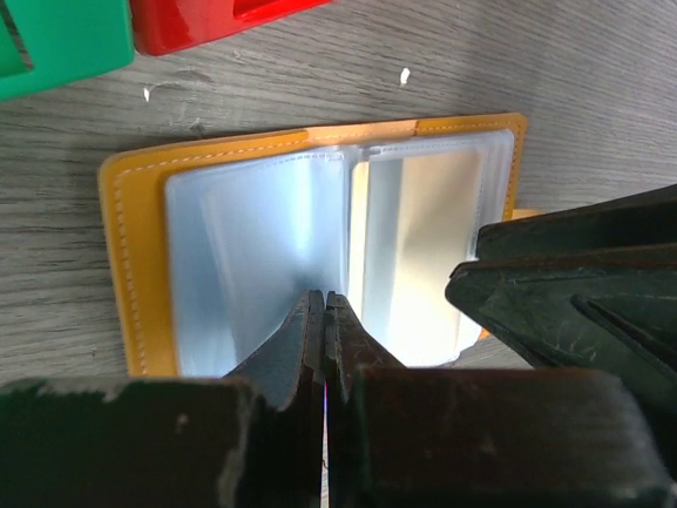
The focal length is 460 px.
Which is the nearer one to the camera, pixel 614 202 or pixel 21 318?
pixel 21 318

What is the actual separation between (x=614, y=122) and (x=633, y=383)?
0.518 feet

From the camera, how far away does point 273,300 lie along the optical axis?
0.458 ft

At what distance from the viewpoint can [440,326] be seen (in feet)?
0.620

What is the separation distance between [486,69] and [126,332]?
0.148m

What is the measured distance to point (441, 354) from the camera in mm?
196

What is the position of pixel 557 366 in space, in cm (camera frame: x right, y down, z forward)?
(6.3, 3.3, 13.3)

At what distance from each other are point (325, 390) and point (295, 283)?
0.062m

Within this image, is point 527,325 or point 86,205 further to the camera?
point 527,325

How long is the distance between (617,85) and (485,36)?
10.2cm

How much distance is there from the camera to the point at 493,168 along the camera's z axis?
178 mm

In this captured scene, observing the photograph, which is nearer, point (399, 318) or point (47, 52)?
point (47, 52)

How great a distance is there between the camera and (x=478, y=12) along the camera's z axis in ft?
0.508

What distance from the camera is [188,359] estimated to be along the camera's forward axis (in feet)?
0.427

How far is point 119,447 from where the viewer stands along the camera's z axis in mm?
31

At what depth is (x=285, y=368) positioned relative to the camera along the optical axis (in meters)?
0.083

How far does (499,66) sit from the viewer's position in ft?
0.557

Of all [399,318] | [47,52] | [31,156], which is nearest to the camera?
[47,52]

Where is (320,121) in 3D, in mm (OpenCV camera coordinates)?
(-5, -39, 135)

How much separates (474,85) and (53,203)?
0.140m

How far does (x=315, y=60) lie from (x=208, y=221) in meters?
0.054

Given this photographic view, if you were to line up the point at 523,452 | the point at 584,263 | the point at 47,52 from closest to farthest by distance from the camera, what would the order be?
the point at 523,452 < the point at 47,52 < the point at 584,263

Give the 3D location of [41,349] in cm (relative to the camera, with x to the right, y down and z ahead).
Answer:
(-7.4, 2.4, 11.3)
